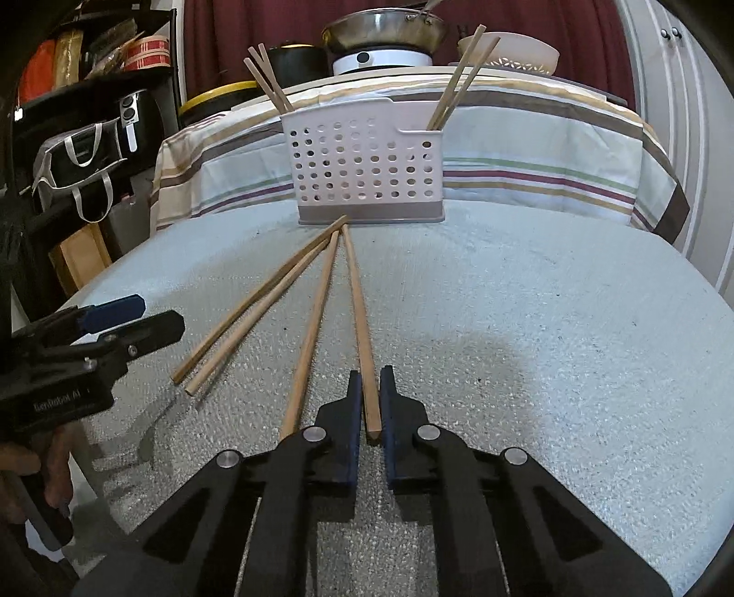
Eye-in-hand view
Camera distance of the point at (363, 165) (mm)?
about 279mm
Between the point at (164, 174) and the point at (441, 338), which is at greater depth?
the point at (164, 174)
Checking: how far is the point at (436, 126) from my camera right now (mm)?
about 241mm
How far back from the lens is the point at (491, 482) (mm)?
about 62mm
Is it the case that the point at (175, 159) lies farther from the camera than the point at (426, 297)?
yes
